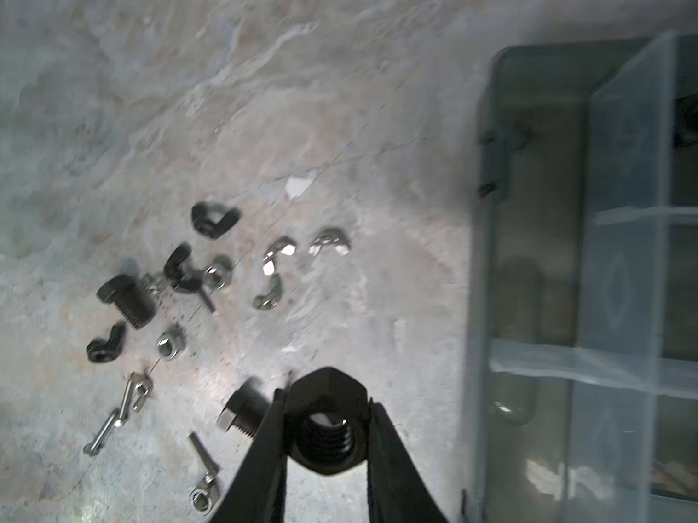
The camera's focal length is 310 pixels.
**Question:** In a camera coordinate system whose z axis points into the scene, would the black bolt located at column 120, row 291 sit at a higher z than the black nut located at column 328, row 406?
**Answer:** yes

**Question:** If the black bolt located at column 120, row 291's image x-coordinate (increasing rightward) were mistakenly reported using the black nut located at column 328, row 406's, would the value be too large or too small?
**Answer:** too large

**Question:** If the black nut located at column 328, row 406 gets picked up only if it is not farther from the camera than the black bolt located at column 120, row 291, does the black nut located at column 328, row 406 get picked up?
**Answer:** yes

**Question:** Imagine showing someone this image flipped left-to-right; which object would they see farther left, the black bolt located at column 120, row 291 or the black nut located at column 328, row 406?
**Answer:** the black nut

